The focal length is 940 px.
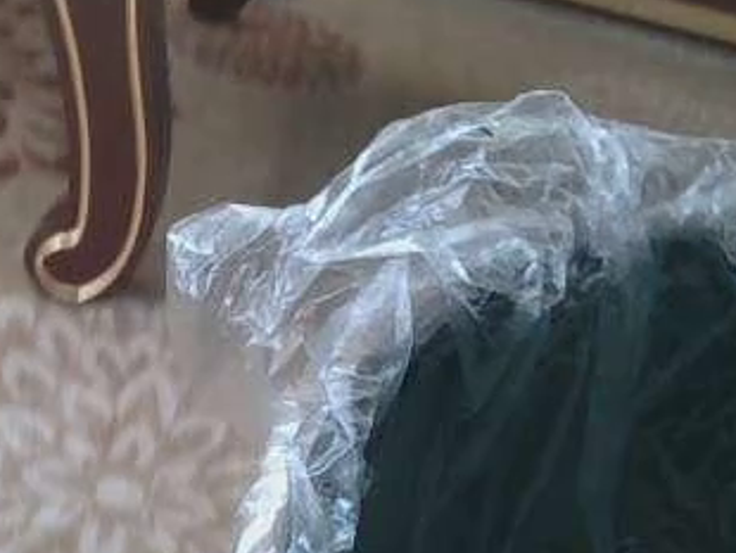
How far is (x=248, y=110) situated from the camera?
3.445 feet

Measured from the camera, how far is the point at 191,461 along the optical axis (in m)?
0.597

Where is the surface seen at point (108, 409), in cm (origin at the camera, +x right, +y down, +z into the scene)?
(-17.5, 8.9, 60.9)

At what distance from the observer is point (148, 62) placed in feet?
2.002

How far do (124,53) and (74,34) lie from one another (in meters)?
0.033

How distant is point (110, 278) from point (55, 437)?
157mm

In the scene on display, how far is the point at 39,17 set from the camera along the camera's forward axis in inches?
43.56

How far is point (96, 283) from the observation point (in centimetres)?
69.0

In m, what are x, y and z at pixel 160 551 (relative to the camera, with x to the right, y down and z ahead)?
(-0.122, 0.163, 0.529)

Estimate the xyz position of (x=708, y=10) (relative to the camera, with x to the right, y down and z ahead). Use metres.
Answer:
(0.191, -0.149, 0.586)

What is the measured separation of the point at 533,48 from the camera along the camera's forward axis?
149.6 centimetres

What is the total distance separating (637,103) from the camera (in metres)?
1.410

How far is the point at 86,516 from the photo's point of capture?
528 millimetres

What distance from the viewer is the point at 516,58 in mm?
1444
